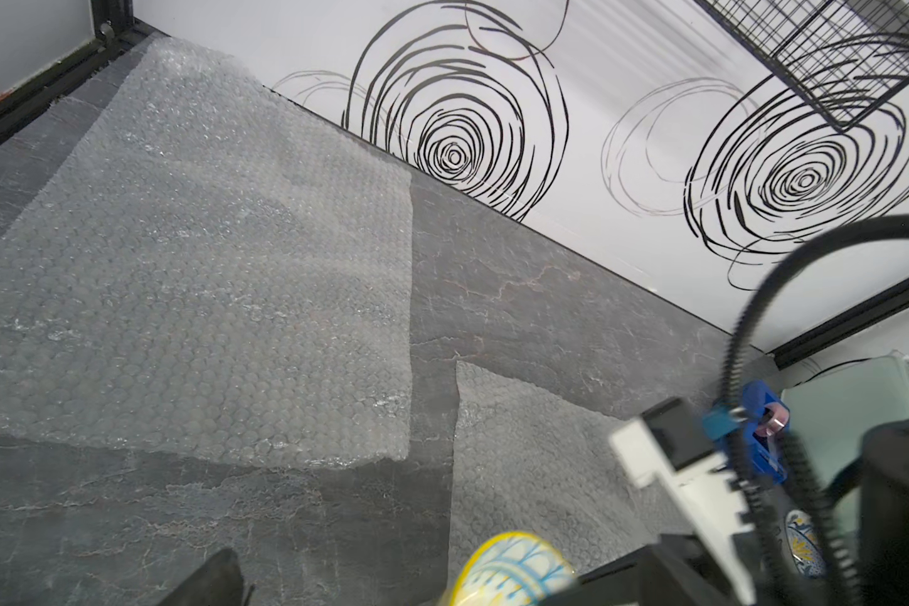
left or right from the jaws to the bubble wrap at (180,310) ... Left
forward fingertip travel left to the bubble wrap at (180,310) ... 8 in
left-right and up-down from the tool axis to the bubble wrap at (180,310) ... 7 in left and 2 in down
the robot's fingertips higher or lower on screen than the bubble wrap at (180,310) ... Lower
